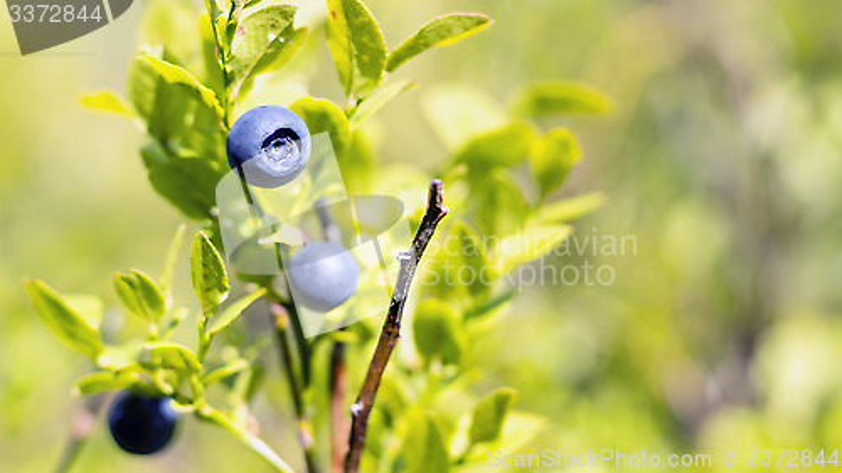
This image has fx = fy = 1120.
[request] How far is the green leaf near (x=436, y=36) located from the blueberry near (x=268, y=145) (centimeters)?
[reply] Approx. 2.0 centimeters
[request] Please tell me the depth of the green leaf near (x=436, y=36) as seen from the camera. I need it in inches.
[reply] Approx. 4.3 inches
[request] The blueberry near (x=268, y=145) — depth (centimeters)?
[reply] Approx. 10.2 centimeters
